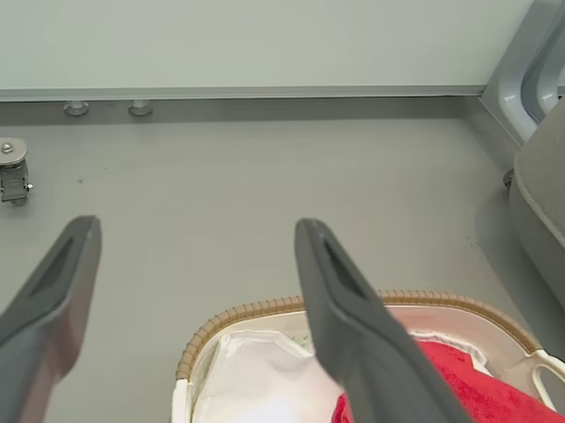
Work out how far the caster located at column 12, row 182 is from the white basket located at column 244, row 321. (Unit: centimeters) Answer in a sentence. From the caster located at column 12, row 182 to the white basket located at column 244, row 321 it is 35.7 cm.
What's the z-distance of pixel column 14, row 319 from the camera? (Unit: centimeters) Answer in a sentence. Measured from the camera, pixel column 14, row 319 is 7.4 cm away.
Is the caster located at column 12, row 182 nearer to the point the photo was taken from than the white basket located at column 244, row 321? no
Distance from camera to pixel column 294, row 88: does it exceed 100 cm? no
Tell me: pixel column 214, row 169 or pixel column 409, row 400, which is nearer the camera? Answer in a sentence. Of the two, pixel column 214, row 169 and pixel column 409, row 400, the one nearest the camera is pixel column 409, row 400.
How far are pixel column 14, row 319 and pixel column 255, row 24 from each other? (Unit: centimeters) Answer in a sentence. Pixel column 255, row 24 lies at a distance from pixel column 14, row 319 of about 63.2 cm.
